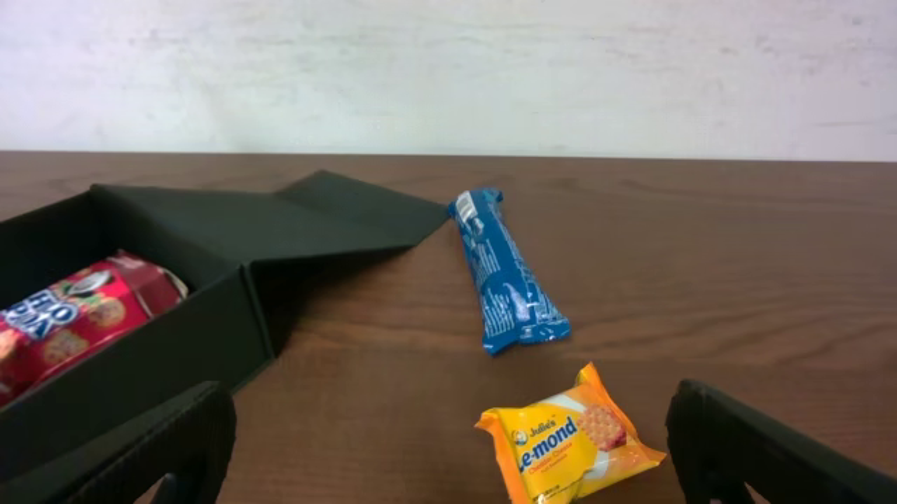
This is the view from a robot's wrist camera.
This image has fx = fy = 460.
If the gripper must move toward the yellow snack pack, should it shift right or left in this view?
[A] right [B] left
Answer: A
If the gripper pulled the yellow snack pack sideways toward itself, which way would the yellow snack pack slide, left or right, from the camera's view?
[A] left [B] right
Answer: A
